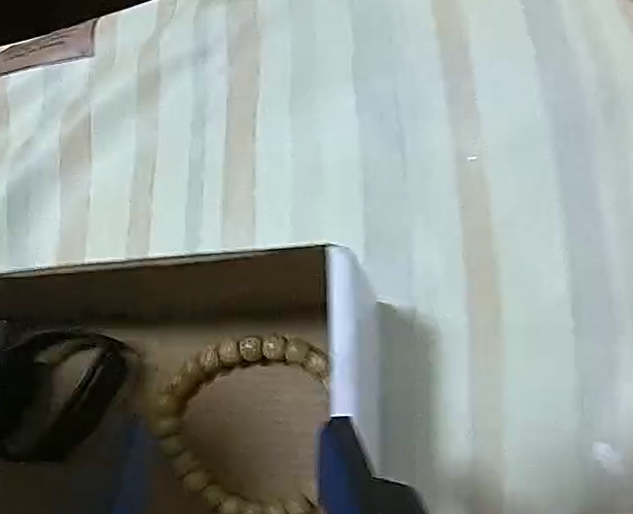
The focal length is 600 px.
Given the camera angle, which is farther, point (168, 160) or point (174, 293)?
point (168, 160)

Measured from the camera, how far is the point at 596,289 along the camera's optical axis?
0.667ft

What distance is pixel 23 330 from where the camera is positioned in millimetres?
245

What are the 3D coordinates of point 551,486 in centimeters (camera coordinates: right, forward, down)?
(8.5, 18.9, 7.9)

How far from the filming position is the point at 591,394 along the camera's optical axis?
0.639 feet

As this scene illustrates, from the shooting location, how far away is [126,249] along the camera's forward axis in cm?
25.3

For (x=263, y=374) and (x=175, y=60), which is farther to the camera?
(x=175, y=60)

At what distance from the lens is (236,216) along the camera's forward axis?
0.802 feet

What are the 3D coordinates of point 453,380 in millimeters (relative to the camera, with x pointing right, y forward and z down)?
(50, 208, 43)

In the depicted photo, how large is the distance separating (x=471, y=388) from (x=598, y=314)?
55mm

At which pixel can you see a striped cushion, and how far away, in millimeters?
(334, 126), 244 millimeters

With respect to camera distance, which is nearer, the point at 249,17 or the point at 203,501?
the point at 203,501

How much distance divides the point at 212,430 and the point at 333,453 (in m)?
0.124

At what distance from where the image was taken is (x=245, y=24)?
0.268 meters

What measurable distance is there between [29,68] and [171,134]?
10.9 centimetres

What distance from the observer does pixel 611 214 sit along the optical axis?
0.207 meters

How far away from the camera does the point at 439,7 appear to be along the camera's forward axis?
0.804ft

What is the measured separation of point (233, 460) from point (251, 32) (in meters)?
0.189
